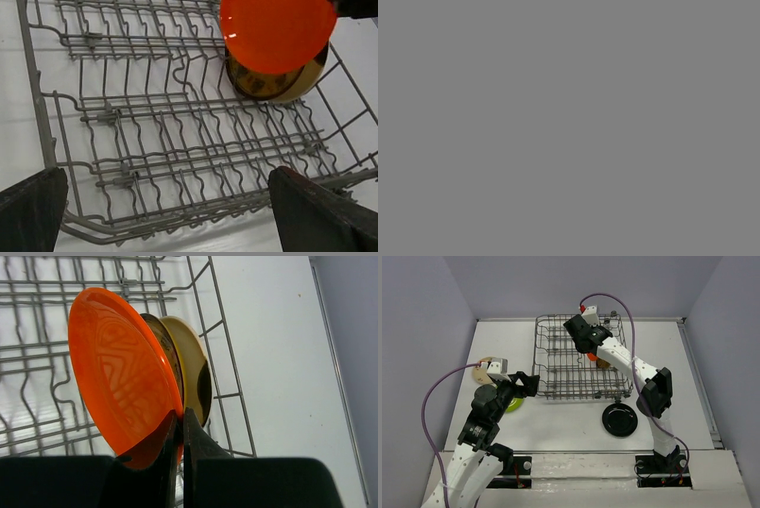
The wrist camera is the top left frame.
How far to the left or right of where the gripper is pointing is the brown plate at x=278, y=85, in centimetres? Right: 13.8 centimetres.
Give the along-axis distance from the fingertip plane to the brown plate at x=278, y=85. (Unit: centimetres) Roughly 28.3 centimetres.
